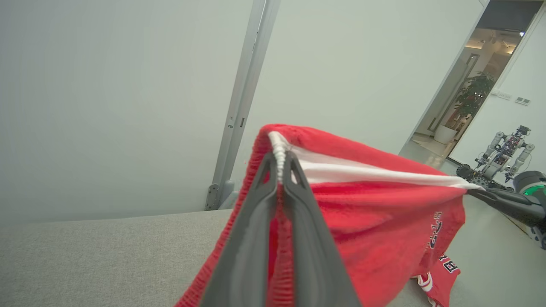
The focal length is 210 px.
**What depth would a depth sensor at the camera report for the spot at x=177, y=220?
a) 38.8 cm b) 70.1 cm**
a

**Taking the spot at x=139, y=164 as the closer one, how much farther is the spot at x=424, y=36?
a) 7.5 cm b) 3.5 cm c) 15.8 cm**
c

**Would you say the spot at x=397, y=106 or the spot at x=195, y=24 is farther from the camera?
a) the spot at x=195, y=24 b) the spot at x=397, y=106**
b

